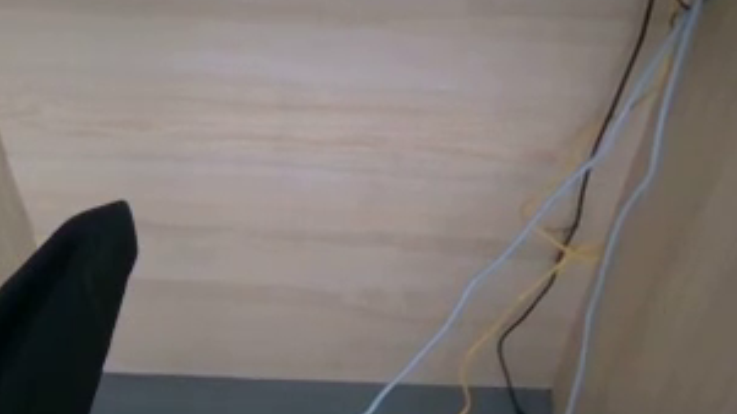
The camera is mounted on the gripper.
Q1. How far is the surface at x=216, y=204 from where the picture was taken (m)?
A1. 0.974m

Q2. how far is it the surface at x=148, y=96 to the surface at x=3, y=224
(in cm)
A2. 22.3cm

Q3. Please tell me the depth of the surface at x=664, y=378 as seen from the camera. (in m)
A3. 0.804m

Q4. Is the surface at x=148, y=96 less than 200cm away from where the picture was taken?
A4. yep

